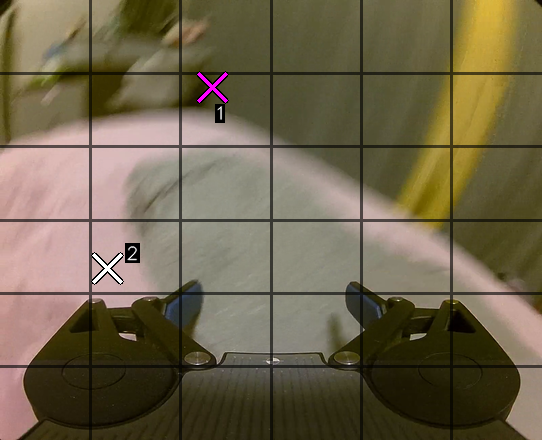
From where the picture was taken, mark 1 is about 1.241 meters away.
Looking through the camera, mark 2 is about 0.161 meters away.
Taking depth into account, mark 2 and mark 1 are 1.366 meters apart.
